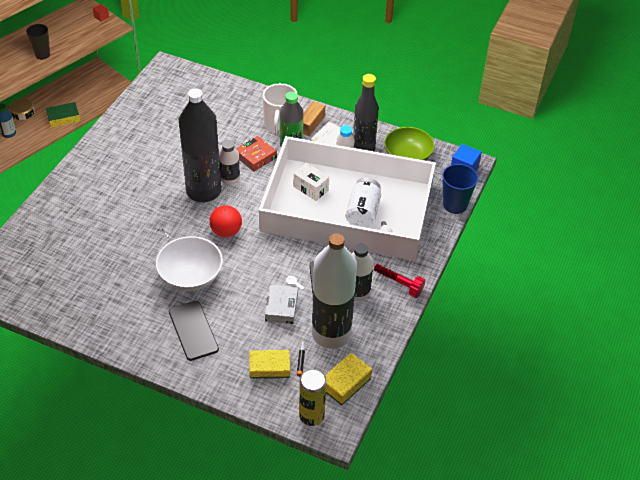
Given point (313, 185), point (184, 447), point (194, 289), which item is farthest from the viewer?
point (184, 447)

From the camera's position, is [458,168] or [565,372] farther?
[565,372]

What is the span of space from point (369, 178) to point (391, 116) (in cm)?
129.1

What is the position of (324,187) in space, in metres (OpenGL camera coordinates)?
(0.011, 0.129, -2.496)

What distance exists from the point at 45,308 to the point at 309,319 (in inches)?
23.20

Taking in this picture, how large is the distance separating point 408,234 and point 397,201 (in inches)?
4.35

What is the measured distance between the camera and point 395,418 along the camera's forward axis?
2865 mm

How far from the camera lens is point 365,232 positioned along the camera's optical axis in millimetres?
2352

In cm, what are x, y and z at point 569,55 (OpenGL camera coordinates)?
(97.5, 72.1, -396.9)

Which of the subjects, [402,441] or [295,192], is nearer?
[295,192]

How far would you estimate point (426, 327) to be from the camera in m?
3.078

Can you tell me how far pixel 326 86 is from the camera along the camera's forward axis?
380.9cm

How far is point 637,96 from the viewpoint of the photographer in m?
3.816

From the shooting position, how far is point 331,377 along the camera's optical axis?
6.949ft

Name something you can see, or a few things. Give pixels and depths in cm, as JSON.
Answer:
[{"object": "block", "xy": [313, 117], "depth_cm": 264.8}]

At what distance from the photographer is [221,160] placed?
8.137 ft

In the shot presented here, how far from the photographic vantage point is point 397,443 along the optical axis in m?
2.812

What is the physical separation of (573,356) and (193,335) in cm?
131.4
